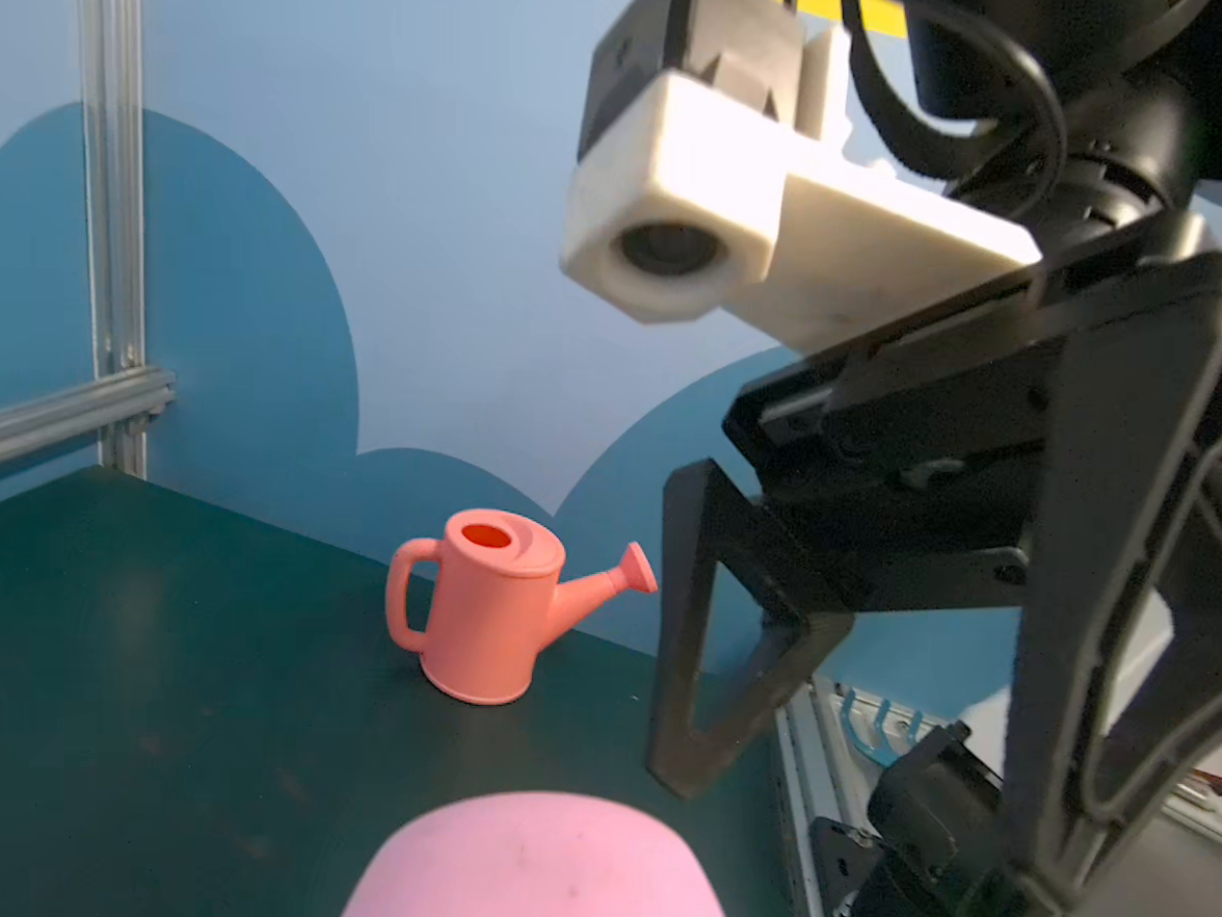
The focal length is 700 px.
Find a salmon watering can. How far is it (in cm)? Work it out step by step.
Pixel: (504, 607)
Opposite edges: (456, 515), (552, 639)
Size in pixels = sqrt((552 - 456)**2 + (639 - 515)**2) = 157 px
Physical size ~ 11.0 cm
Depth = focal length * physical size / size in pixels = 700 * 11.0 / 157 = 49.0 cm
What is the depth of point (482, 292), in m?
0.59
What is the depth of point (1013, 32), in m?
0.15
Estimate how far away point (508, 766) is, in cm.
49.2
